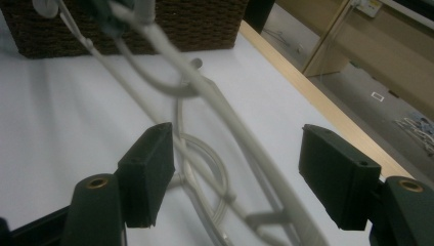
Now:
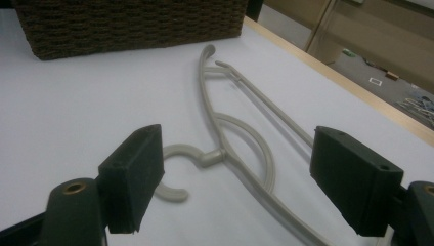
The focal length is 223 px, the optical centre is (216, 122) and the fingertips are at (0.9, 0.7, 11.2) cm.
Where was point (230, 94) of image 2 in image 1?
[205, 115]
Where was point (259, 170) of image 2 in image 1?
[213, 198]
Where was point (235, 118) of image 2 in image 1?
[202, 141]
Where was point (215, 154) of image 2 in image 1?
[176, 177]
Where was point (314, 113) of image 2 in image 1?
[286, 141]
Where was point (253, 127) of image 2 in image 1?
[217, 152]
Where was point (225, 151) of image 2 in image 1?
[184, 176]
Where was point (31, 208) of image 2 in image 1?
out of view
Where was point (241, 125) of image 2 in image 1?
[205, 149]
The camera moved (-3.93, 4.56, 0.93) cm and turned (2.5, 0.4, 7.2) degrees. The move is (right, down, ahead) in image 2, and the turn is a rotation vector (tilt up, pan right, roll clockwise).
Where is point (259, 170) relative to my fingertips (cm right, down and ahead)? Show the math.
In image 1: (213, 198)
Lens distortion: small
With the camera's turn undone = (213, 198) rotated by (-2.5, -0.4, -7.2) degrees = (222, 209)
Disparity in y = 209 - 170 = 39 px
Pixels from centre = 209 - 122 = 87 px
Depth = (focal length * move down - pixels from centre * move ahead) / disparity = (223 * 4.56 - 87 * 0.93) / 39 = (1016.88 - 80.91) / 39 = 935.97 / 39 = 24.0 cm
Right of the camera = (x - centre x) * depth / focal length = (259 - 216) * 24.0 / 223 = 4.6 cm
Down from the camera = (y - centre y) * depth / focal length = (170 - 122) * 24.0 / 223 = 5.2 cm
Offset = (right, down, depth) - fingertips = (4.6, 5.2, 24.0) - (0.9, 0.7, 11.2) = (3.7, 4.5, 12.8) cm
If I closed now, would that point be between the fingertips? no
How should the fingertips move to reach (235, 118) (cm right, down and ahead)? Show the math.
In image 1: (202, 141)
Lens distortion: small
With the camera's turn undone = (202, 141) rotated by (-2.5, -0.4, -7.2) degrees = (203, 153)
Disparity in y = 153 - 118 = 35 px
Pixels from centre = 153 - 122 = 31 px
Depth = (focal length * move down - pixels from centre * move ahead) / disparity = (223 * 4.56 - 31 * 0.93) / 35 = (1016.88 - 28.83) / 35 = 988.05 / 35 = 28.2 cm
Right of the camera = (x - centre x) * depth / focal length = (235 - 216) * 28.2 / 223 = 2.4 cm
Down from the camera = (y - centre y) * depth / focal length = (118 - 122) * 28.2 / 223 = -0.5 cm
Offset = (right, down, depth) - fingertips = (2.4, -0.5, 28.2) - (0.9, 0.7, 11.2) = (1.5, -1.2, 17.0) cm
If I closed now, would that point be between the fingertips? no
